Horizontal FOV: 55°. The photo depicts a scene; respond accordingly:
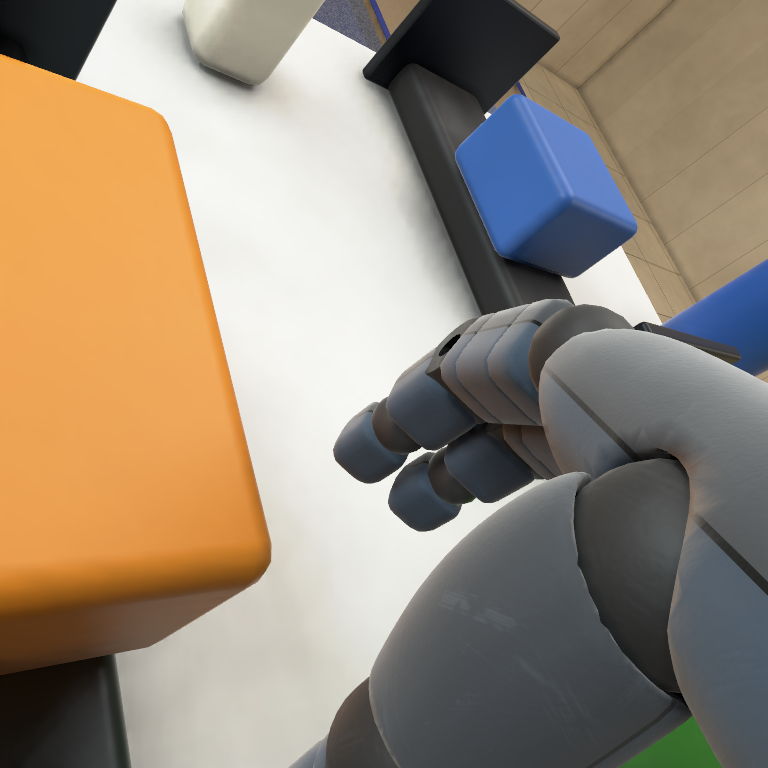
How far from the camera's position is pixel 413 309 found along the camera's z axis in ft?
1.368

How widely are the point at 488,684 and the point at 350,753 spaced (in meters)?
0.023

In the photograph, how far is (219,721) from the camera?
0.227 meters

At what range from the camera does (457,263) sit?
18.88 inches

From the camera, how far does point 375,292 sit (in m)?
0.401

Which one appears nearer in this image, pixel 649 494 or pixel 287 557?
pixel 649 494

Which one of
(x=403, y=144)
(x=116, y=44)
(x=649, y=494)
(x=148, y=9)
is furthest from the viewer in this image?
(x=403, y=144)

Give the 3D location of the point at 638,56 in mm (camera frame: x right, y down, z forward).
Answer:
(1461, -1880, 4192)

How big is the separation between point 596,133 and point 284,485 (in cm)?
442.1

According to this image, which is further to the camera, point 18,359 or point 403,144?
point 403,144

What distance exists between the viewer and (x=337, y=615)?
0.276 meters

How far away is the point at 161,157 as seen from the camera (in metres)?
0.197

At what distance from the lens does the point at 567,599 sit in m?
0.069

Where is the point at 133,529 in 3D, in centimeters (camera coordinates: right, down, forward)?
(-4.7, 2.8, 13.8)

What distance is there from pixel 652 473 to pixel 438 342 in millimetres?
346

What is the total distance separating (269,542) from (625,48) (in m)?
4.772

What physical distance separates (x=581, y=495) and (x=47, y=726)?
0.495 ft

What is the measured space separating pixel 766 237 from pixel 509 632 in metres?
4.088

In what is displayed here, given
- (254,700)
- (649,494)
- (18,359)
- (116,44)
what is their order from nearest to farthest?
(649,494)
(18,359)
(254,700)
(116,44)

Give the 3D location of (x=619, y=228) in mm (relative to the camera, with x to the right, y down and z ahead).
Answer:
(148, -98, 460)

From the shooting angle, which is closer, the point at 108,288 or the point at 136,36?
the point at 108,288

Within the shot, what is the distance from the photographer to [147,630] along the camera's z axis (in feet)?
0.544

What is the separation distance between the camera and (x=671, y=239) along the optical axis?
397.1cm
